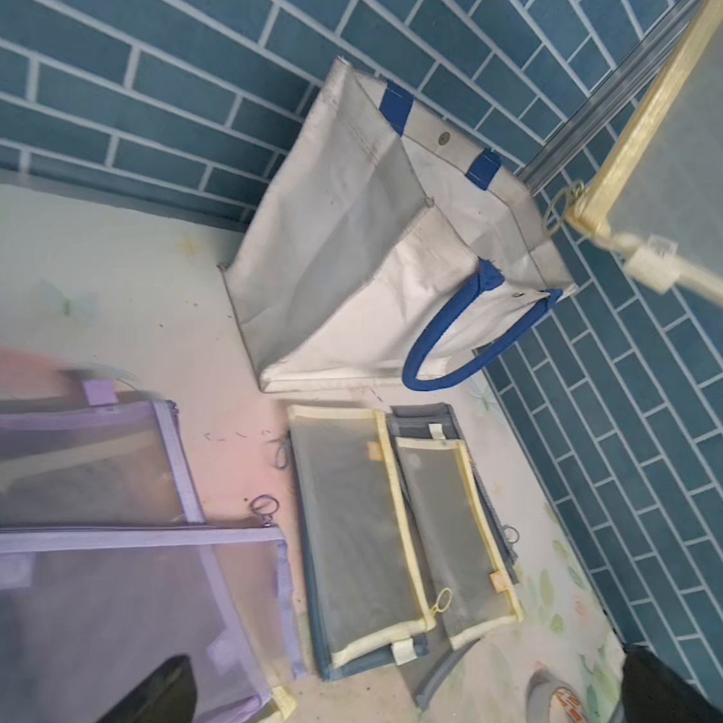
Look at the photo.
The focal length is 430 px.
<question>Aligning with the canvas bag located at [398, 264]. Lateral correction? Vertical correction, in metres?</question>
<answer>left by 0.008 and up by 0.027</answer>
<question>Determine if the end effector, advanced 0.4 m along its pointing direction, would still be short of the canvas bag located at [398, 264].</question>
<answer>no</answer>
